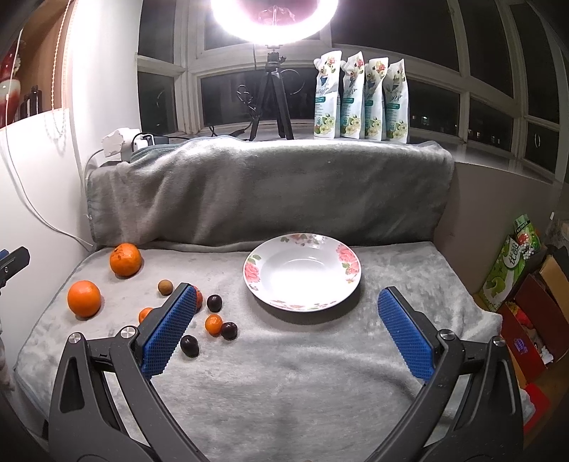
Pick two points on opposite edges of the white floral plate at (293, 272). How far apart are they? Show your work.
Physical size ~ 17.6 cm
Edges: (243, 272), (360, 272)
Size in pixels = 360 - 243 = 117 px
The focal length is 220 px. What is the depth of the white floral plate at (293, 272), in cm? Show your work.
Distance = focal length * physical size / size in pixels = 220 * 17.6 / 117 = 33.1 cm
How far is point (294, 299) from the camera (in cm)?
29.9
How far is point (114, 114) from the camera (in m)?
0.446
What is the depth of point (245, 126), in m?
1.044
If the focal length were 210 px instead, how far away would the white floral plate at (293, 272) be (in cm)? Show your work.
Distance = focal length * physical size / size in pixels = 210 * 17.6 / 117 = 31.6 cm
